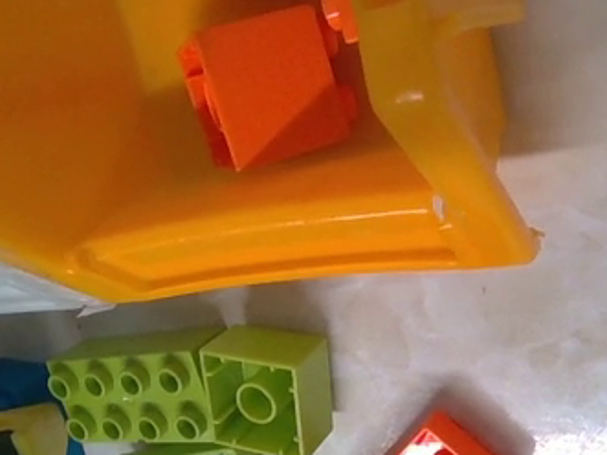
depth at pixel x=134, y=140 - 20 centimetres.
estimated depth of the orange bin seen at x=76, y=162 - 19 centimetres.
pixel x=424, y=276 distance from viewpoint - 19 centimetres.
